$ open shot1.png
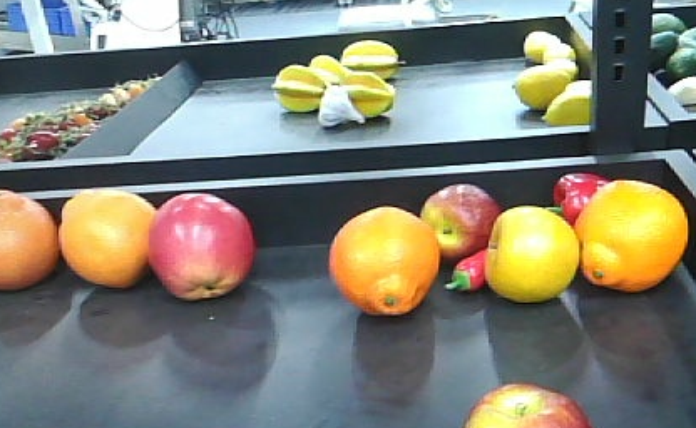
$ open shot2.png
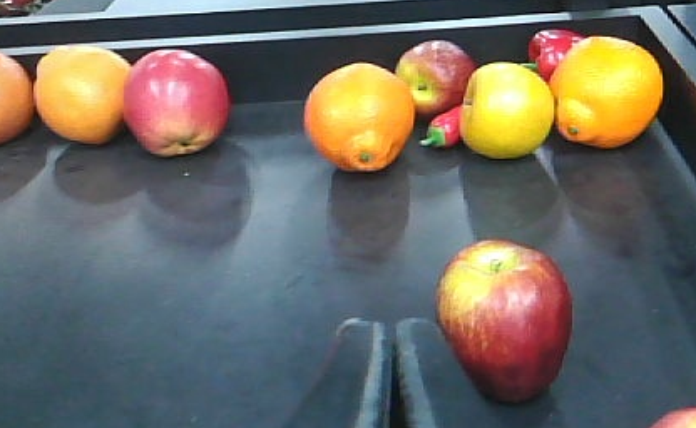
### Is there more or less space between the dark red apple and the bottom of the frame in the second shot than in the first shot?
more

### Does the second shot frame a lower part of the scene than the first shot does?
yes

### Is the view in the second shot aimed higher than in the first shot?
no

